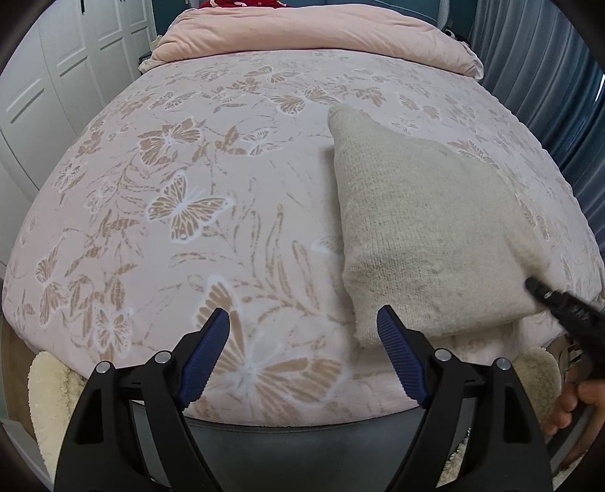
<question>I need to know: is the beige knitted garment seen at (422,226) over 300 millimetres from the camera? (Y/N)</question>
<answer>N</answer>
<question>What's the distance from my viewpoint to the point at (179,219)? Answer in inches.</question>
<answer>9.5 inches or so.</answer>
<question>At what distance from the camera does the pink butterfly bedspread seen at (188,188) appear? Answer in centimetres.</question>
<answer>The pink butterfly bedspread seen at (188,188) sits about 26.8 centimetres away.</answer>
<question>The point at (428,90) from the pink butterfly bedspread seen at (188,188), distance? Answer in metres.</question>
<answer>Around 0.759 metres.</answer>
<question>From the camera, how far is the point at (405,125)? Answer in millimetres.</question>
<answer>382 millimetres from the camera.</answer>
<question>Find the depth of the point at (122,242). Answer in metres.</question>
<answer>About 0.219 metres from the camera.</answer>
